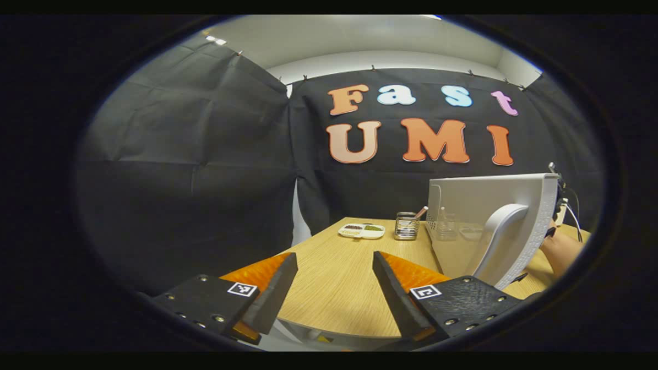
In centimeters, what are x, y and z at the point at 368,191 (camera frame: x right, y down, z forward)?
(22.9, 4.1, 99.6)

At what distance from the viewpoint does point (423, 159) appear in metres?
0.847

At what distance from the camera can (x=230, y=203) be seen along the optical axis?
76.2 cm

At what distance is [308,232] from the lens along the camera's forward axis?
1.184 metres

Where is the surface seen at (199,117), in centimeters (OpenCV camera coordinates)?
(-61.0, -36.3, 60.2)

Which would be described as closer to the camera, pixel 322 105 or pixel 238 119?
pixel 238 119

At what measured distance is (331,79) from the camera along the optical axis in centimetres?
111.3

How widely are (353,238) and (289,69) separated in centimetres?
177.2

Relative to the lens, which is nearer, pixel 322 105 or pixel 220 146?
pixel 220 146

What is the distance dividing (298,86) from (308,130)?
0.469 metres

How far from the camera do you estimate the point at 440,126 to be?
2.618 feet

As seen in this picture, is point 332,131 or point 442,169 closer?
point 442,169

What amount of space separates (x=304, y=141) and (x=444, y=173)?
91.3cm

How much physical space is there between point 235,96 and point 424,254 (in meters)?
1.190

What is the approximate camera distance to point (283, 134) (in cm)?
114.2

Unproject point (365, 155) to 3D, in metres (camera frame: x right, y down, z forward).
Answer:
(0.214, -0.195, 0.994)

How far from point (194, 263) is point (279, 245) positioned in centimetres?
58.4

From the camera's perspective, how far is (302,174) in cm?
118.0

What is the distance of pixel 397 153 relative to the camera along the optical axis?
914 millimetres

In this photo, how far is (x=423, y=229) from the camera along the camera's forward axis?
0.655 meters

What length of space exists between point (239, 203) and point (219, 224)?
0.530 feet
